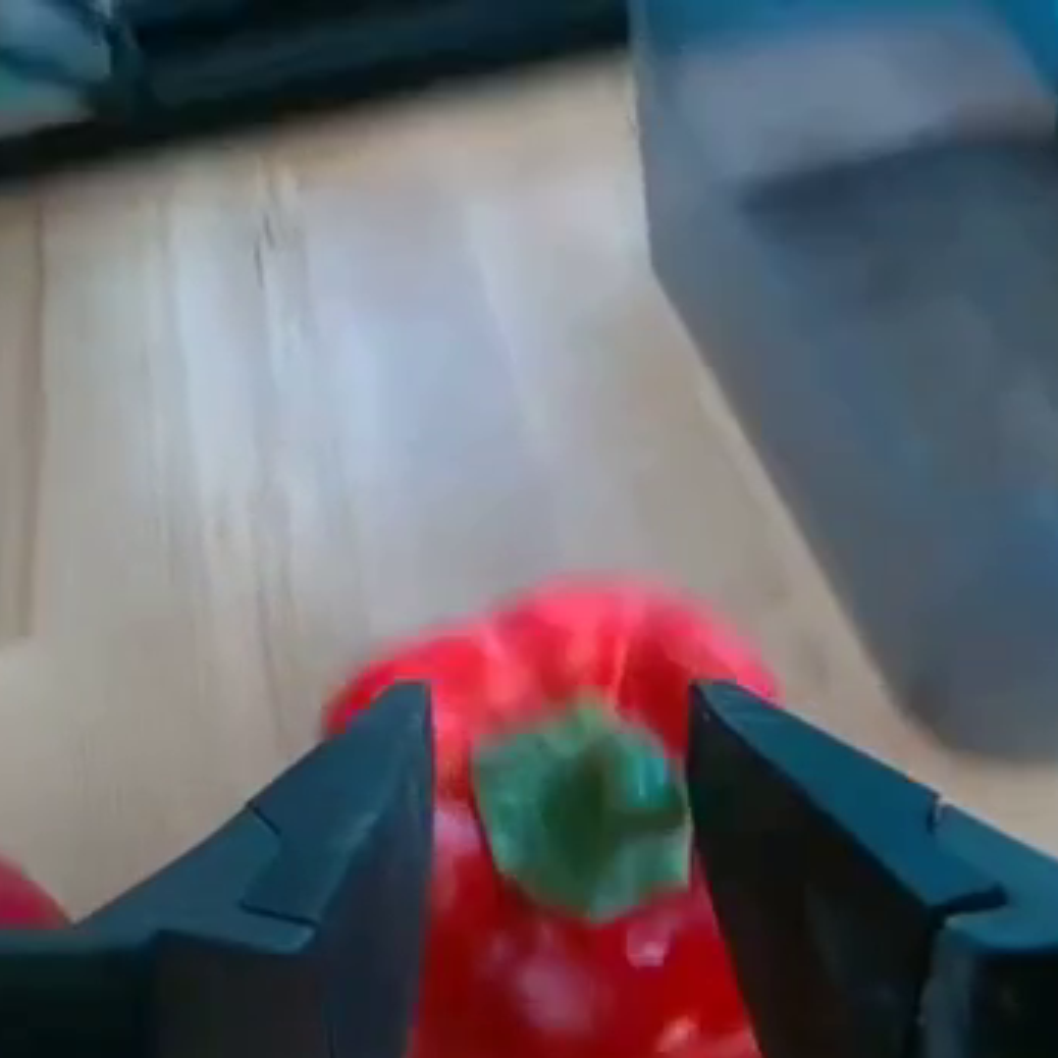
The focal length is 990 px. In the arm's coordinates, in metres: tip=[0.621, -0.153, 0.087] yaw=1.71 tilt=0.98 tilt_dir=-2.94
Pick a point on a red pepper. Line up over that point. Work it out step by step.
Red pepper: pixel (579, 827)
Spot straight below the gripper: (586, 828)
Offset right in the picture ≈ -0.001 m
Offset up in the picture ≈ 0.001 m
Picture right, in the arm's axes = (cos(yaw), sin(yaw)) = (cos(1.71), sin(1.71)) = (-0.139, 0.990)
Picture up, in the arm's axes = (-sin(yaw), cos(yaw)) = (-0.990, -0.139)
Move = offset right · picture right + offset up · picture up = -0.001 · (-0.139, 0.990) + 0.001 · (-0.990, -0.139) = (-0.001, -0.001) m
Goal = tip + move = (0.621, -0.153) + (-0.001, -0.001) = (0.620, -0.154) m
Length of the move = √((-0.001)² + (-0.001)²) = 0.001 m
Lined up before the move (within 0.02 m)? 0.001 < 0.02, so yes
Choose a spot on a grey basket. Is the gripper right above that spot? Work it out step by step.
Grey basket: pixel (986, 429)
Spot straight below the gripper: (586, 828)
Offset right in the picture ≈ 0.098 m
Offset up in the picture ≈ 0.110 m
Picture right, in the arm's axes = (cos(yaw), sin(yaw)) = (cos(1.71), sin(1.71)) = (-0.139, 0.990)
Picture up, in the arm's axes = (-sin(yaw), cos(yaw)) = (-0.990, -0.139)
Move = offset right · picture right + offset up · picture up = 0.098 · (-0.139, 0.990) + 0.110 · (-0.990, -0.139) = (-0.123, 0.082) m
Goal = tip + move = (0.621, -0.153) + (-0.123, 0.082) = (0.498, -0.071) m
Length of the move = √((-0.123)² + 0.082²) = 0.148 m
Lined up (within 0.02 m)? 0.148 ≥ 0.02, so no
